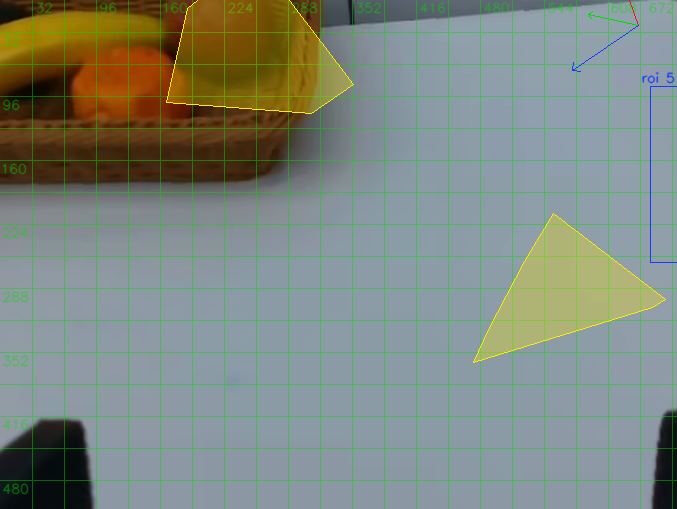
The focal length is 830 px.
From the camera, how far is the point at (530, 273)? 48.8 centimetres
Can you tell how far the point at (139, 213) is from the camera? 54.3 centimetres
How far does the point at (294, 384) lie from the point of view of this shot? 44.7 centimetres
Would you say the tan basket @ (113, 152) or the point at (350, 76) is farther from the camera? the point at (350, 76)
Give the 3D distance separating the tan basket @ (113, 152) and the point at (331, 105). 16.6 centimetres
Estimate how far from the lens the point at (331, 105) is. 60.5 centimetres
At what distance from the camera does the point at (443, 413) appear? 43.0 centimetres
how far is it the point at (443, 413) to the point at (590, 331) 9.7 centimetres
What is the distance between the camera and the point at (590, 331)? 45.8 centimetres
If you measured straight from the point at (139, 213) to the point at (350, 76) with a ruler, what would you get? 19.5 centimetres
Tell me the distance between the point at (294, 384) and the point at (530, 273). 15.4 centimetres
